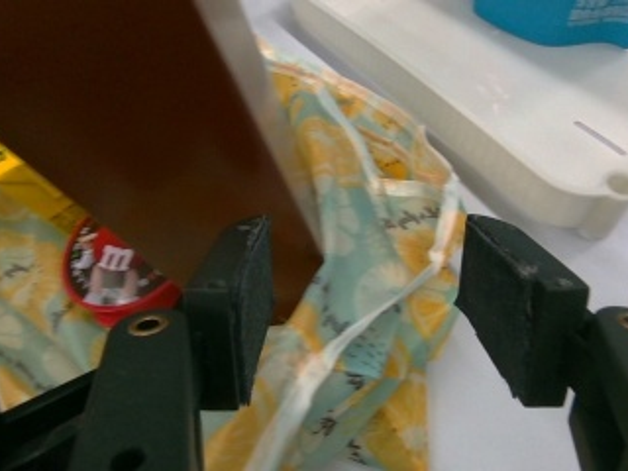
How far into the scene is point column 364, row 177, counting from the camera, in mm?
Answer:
That's 196 mm.
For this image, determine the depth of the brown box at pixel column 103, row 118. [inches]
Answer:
3.4 in, roughly.
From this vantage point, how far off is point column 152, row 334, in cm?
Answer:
Depth: 6.7 cm.
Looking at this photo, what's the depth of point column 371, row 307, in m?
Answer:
Roughly 0.146 m from the viewpoint.
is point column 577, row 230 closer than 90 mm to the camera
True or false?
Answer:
false
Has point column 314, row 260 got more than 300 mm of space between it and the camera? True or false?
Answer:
false
